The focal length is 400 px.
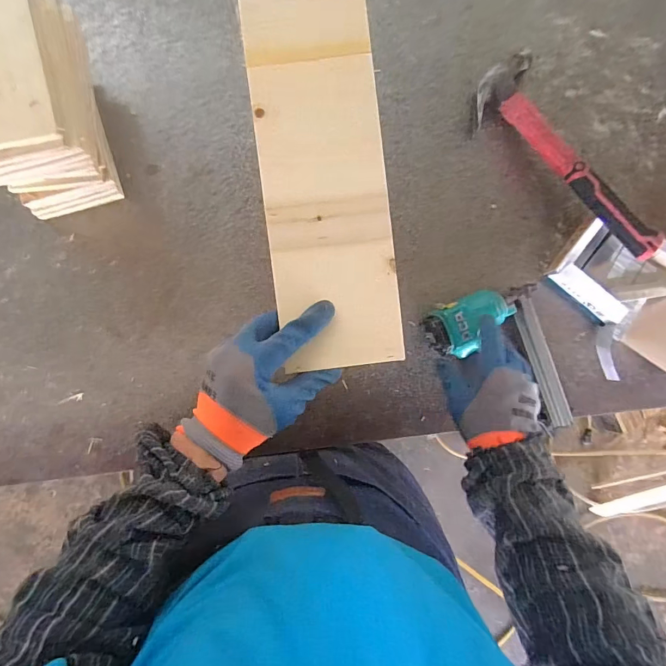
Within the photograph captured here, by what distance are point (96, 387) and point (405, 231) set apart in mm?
486

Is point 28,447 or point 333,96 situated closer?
point 333,96

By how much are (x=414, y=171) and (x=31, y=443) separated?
2.184 feet

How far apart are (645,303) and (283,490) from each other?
2.012ft

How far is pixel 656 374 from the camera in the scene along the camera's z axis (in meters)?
0.617

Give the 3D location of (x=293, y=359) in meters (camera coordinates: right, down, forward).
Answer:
(-0.038, 0.027, 0.370)

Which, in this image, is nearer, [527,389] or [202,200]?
[527,389]

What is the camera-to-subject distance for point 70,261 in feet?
1.781

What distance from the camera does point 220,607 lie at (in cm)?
26.6

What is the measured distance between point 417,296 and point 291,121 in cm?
29.3

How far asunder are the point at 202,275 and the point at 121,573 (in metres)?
0.384

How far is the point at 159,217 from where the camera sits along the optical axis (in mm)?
559

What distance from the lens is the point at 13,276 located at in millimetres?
533

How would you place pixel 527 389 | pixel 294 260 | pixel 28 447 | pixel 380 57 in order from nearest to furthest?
pixel 294 260
pixel 527 389
pixel 28 447
pixel 380 57

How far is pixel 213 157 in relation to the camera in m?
0.581

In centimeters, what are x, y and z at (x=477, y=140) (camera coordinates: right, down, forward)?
(20.4, -27.2, 62.0)

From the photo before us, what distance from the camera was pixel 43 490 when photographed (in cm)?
126.4

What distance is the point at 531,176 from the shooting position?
62.5 cm

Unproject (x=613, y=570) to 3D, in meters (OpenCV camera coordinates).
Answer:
(0.245, 0.211, 0.355)

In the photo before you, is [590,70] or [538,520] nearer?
[538,520]

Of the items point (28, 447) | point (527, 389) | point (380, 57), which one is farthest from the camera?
point (380, 57)

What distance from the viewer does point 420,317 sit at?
0.590 m

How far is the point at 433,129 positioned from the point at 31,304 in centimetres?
61.5
